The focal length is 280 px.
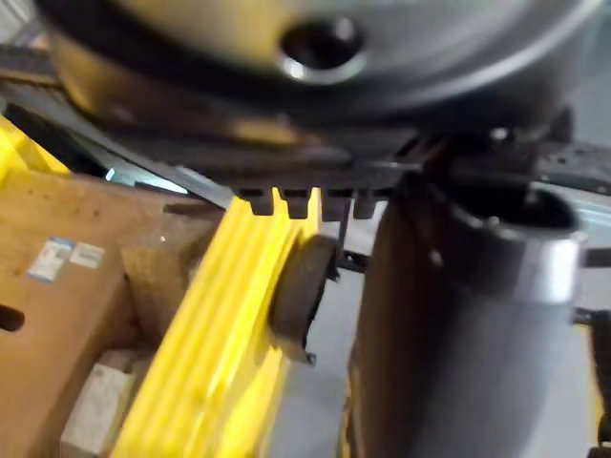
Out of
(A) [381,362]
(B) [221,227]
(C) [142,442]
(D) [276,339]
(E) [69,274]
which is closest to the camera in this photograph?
(A) [381,362]

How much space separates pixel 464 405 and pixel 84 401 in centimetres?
49.8

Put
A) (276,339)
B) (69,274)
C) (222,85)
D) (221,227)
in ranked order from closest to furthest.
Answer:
(222,85), (221,227), (276,339), (69,274)

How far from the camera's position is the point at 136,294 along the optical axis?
0.439 m

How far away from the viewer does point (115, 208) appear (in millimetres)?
461

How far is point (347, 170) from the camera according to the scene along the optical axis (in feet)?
0.203

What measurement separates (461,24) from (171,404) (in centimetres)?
23.4

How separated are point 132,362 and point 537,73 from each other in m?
0.497

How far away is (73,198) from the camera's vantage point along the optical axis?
47.3cm

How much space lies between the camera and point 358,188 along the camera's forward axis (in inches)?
3.08

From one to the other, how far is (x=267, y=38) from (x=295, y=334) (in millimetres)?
280

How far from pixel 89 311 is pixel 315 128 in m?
0.500

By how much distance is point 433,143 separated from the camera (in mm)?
50

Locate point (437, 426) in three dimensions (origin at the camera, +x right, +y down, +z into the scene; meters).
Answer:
(0.024, 0.036, 0.058)

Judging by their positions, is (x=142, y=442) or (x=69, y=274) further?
(x=69, y=274)

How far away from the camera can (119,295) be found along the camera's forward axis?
425 millimetres

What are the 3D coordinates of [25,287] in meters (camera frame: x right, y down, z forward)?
(-0.441, 0.060, 0.424)

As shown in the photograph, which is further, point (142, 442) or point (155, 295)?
point (155, 295)

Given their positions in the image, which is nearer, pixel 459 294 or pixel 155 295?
pixel 459 294

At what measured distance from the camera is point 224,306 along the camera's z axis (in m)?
0.215

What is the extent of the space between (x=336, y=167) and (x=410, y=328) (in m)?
0.037

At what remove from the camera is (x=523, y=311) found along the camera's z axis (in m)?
0.047

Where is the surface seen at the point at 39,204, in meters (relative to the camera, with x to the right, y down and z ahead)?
(-0.465, -0.072, 0.472)
